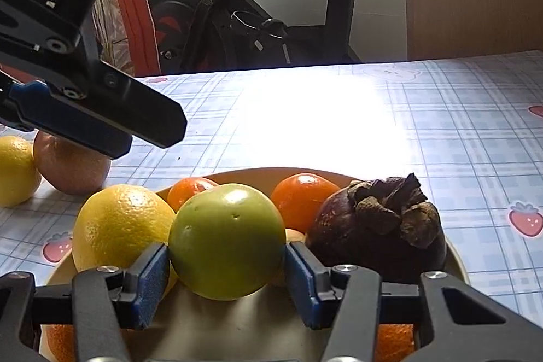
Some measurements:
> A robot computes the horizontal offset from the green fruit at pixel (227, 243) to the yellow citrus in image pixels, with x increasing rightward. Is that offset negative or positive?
negative
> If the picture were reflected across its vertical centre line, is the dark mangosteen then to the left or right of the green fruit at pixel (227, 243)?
left
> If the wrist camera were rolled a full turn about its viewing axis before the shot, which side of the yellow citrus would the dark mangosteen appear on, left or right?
right
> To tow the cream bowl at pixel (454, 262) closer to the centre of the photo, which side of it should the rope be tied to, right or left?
left
